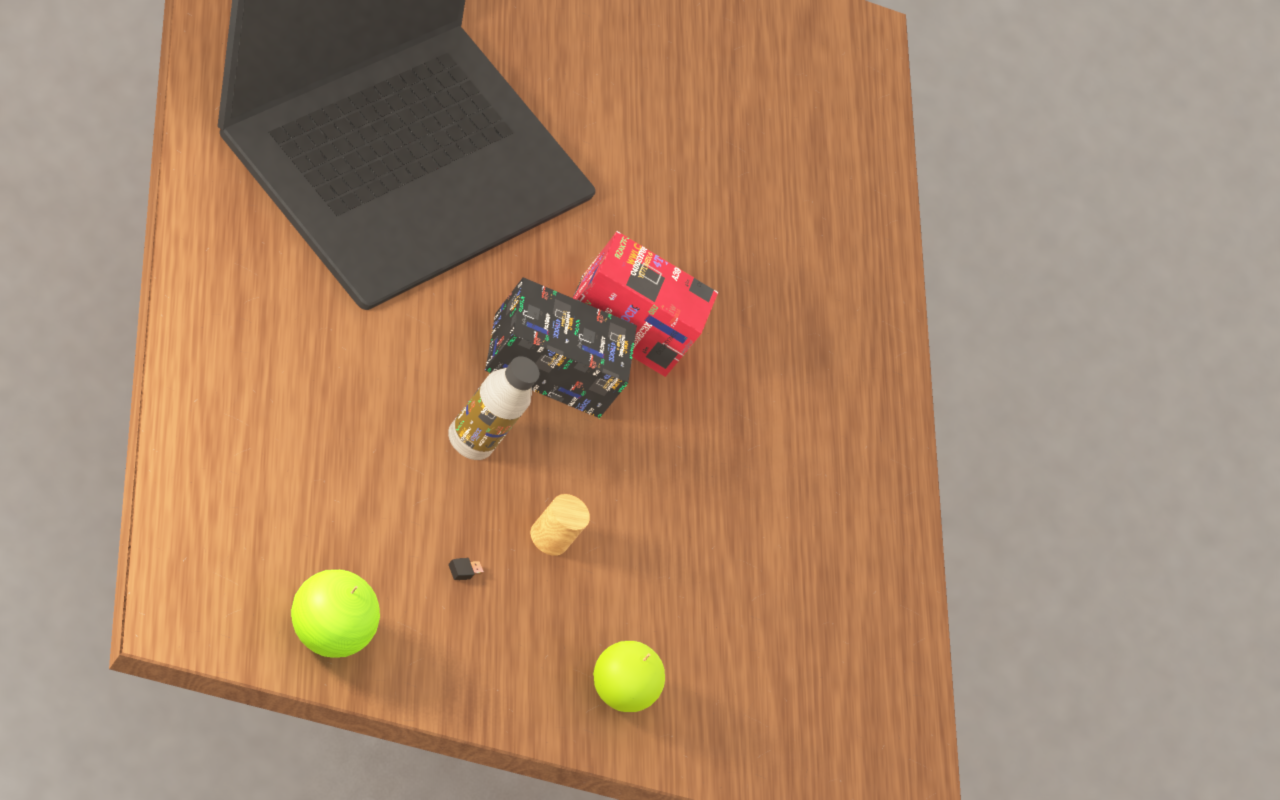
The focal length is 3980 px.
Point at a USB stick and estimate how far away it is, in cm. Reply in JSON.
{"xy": [464, 568], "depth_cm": 373.9}
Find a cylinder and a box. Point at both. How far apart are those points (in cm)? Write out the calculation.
Cylinder: pixel (560, 524), depth ≈ 377.7 cm
Box: pixel (564, 346), depth ≈ 388.2 cm
Gap across the image ≈ 17.0 cm
Depth gap = 388.2 - 377.7 = 10.5 cm
Straight-line distance = √(gap across the image² + depth gap²) = √(17.0² + 10.5²) = 20.0 cm
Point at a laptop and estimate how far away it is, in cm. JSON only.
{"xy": [387, 137], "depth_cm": 400.5}
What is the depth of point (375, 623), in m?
3.592
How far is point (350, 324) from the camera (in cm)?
385.9
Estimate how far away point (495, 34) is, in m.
4.181
